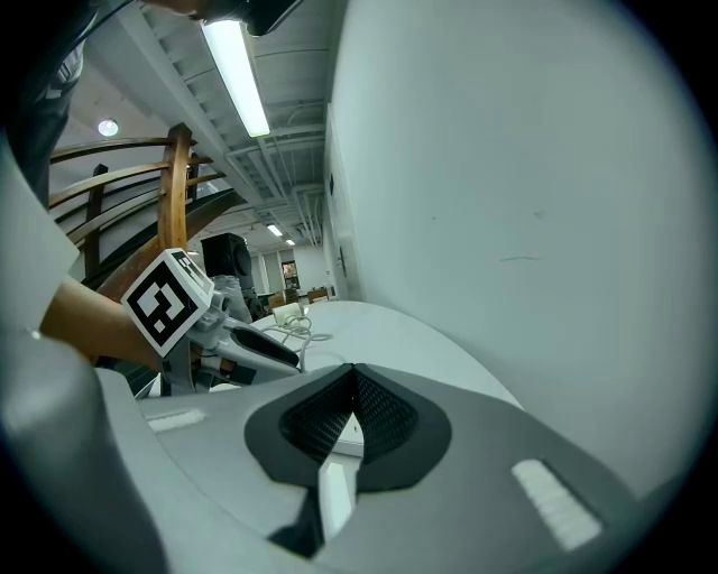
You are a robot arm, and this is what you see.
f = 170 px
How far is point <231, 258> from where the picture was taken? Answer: It's roughly 194 centimeters from the lens.
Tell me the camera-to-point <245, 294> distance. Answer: Approximately 217 centimeters.
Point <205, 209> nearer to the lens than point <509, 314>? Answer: no
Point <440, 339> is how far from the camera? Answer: Roughly 33 centimeters.
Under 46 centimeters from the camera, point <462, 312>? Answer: yes
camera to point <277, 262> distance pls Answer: Roughly 408 centimeters.
